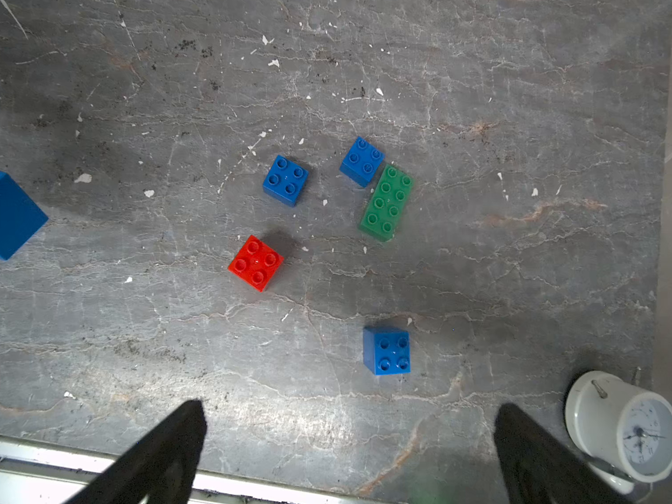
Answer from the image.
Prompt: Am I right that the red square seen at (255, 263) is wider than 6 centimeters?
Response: no

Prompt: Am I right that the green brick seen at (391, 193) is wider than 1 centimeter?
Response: yes

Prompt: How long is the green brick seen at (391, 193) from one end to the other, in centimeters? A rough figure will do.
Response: 7 centimeters

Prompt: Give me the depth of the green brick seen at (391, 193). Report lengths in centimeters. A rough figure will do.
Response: 29 centimeters

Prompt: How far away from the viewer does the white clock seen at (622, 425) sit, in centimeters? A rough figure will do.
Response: 27 centimeters

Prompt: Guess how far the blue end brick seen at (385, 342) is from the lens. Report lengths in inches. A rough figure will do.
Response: 10 inches

